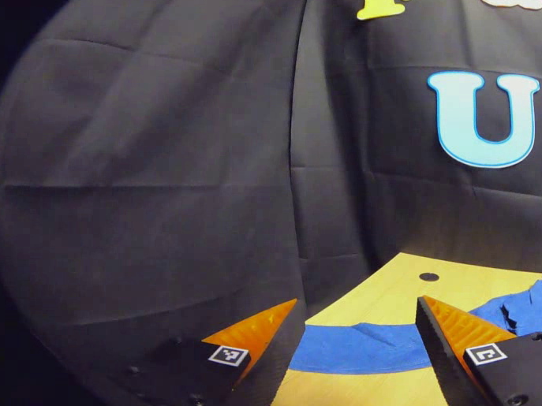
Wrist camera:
Measured from the camera, is the outstretched sleeve at <358, 349> farther than point <292, 235>? no
Which one's nearer, point <472, 86> or point <518, 117>? point <518, 117>
Is point <260, 160> nearer the camera than point <337, 374>, or is it the reverse? point <337, 374>
What is the distance between the camera and point <394, 333>? 13.8 inches
Depth reading at point <489, 86>? 16.8 inches
Quick check: how far is point <518, 117> from the outstretched sleeve at <358, 349>? 29.5 inches
